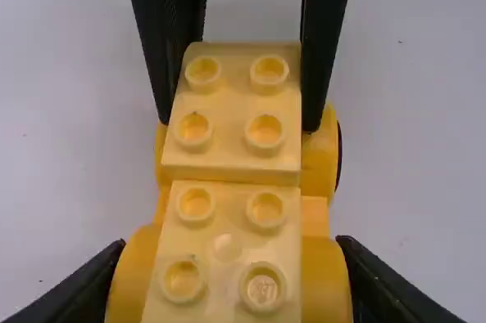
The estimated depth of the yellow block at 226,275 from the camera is six centimetres.
